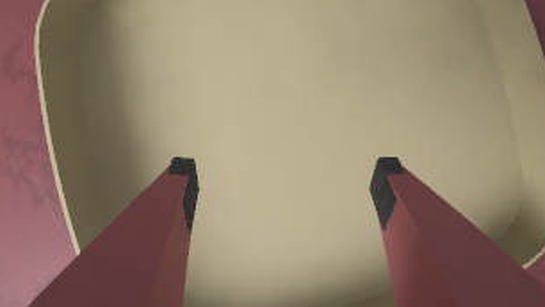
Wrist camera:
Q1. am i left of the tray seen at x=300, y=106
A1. yes

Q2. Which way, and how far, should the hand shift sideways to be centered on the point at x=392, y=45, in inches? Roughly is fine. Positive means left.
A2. -3

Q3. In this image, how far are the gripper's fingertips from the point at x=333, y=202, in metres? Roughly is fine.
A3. 0.11

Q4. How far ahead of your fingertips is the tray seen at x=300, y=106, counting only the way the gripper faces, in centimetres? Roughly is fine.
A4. 10

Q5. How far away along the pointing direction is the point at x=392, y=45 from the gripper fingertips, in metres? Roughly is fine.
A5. 0.12

